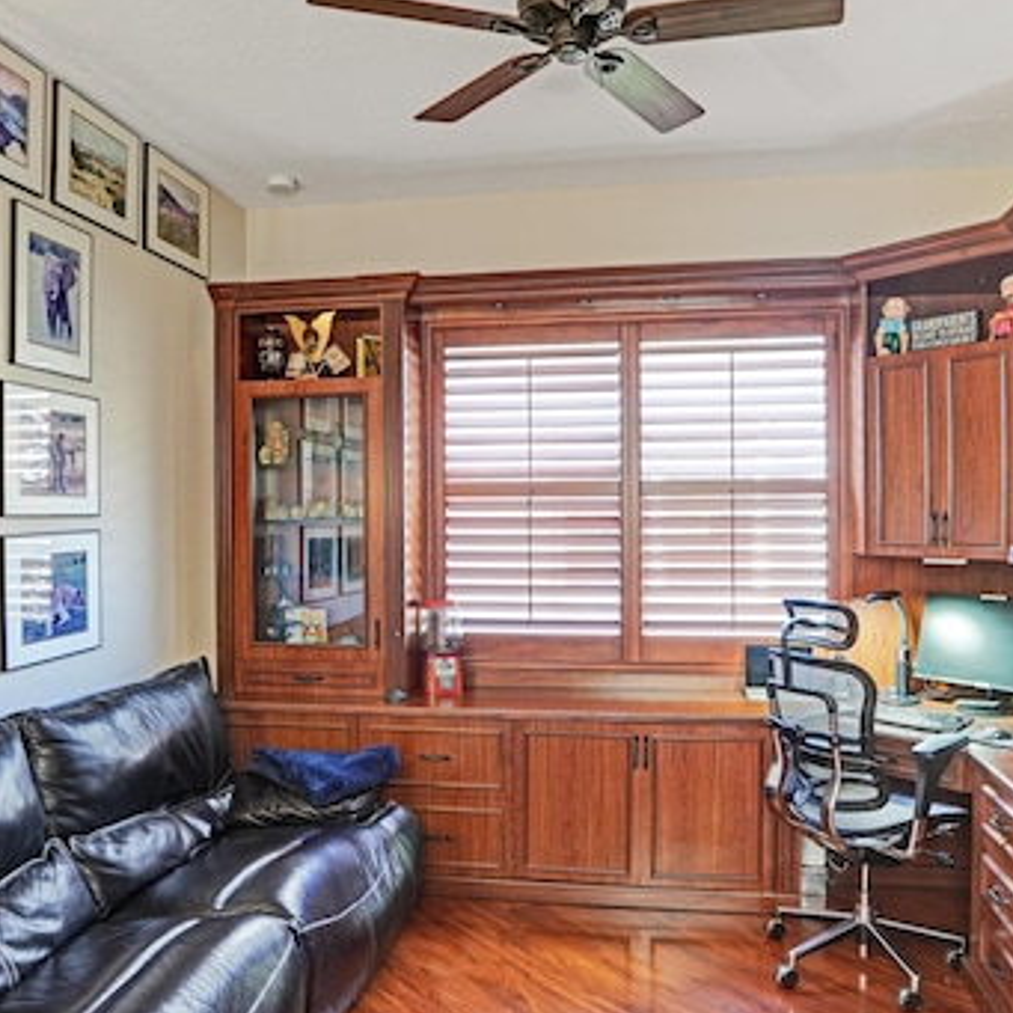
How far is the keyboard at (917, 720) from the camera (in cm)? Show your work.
Endpoints: (876, 712), (967, 727)
Physical span ≈ 33.8 cm
Span in the image = sqrt((967 - 876)^2 + (727 - 712)^2) = 92 px
Focal length ≈ 910 px
Depth = focal length * physical span / span in the image = 910 * 33.8 / 92 = 334.3 cm
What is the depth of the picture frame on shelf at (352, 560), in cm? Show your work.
Endpoints: (354, 528), (354, 592)
Physical span ≈ 27.9 cm
Span in the image = 592 - 528 = 64 px
Depth = focal length * physical span / span in the image = 910 * 27.9 / 64 = 396.7 cm
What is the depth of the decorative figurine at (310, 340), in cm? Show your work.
Endpoints: (318, 312), (318, 377)
Physical span ≈ 28.9 cm
Span in the image = 377 - 312 = 65 px
Depth = focal length * physical span / span in the image = 910 * 28.9 / 65 = 404.6 cm
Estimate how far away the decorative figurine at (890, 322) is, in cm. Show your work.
Endpoints: (893, 297), (893, 355)
Physical span ≈ 23.4 cm
Span in the image = 355 - 297 = 58 px
Depth = focal length * physical span / span in the image = 910 * 23.4 / 58 = 367.1 cm
